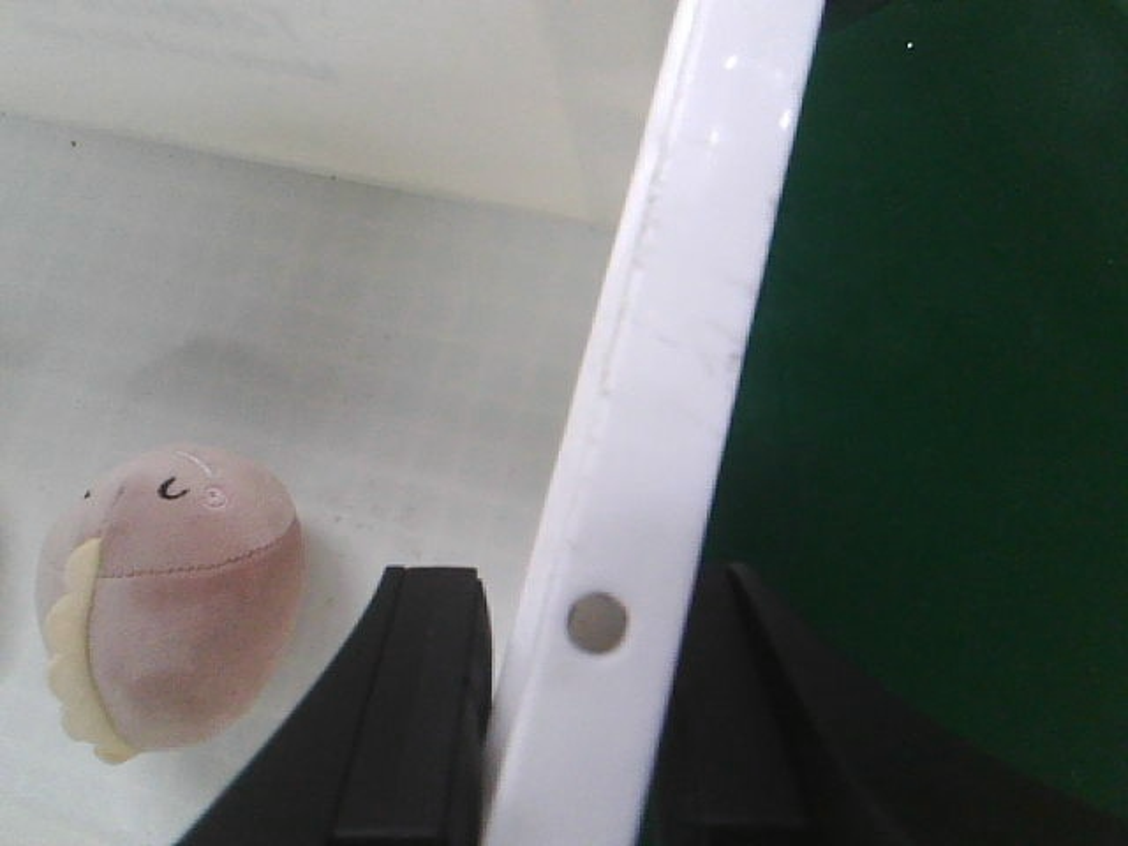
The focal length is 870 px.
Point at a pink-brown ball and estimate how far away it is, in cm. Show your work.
Position in the image: (166, 601)
Edge pixels: (138, 458), (207, 737)
Size in the image = √((207 - 138)² + (737 - 458)²) = 287 px
Physical size ≈ 8.5 cm
Depth = focal length × physical size / size in the image = 870 × 8.5 / 287 = 25.8 cm
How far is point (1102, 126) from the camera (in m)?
0.417
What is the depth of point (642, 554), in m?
0.093
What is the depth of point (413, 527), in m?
0.314
